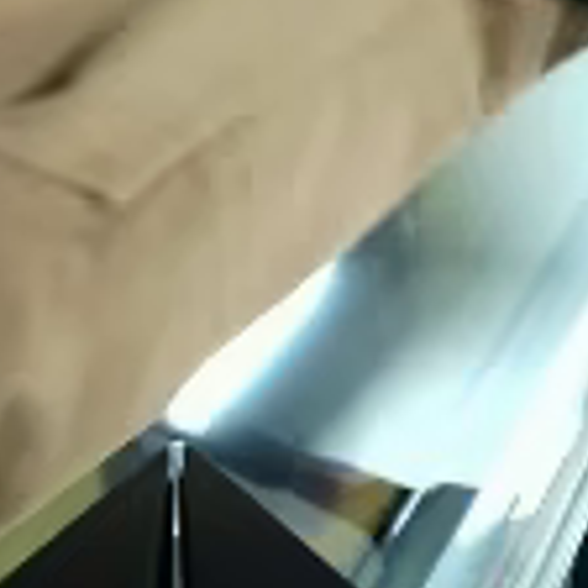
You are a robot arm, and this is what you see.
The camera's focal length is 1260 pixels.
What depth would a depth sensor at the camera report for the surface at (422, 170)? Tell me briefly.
That's 0.60 m.
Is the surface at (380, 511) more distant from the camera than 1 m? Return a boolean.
False
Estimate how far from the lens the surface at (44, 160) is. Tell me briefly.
Its depth is about 0.36 m.
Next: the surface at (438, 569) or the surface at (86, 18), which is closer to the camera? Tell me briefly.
Should be the surface at (86, 18).
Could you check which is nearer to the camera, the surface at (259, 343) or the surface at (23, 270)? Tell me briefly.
The nearer one is the surface at (23, 270).
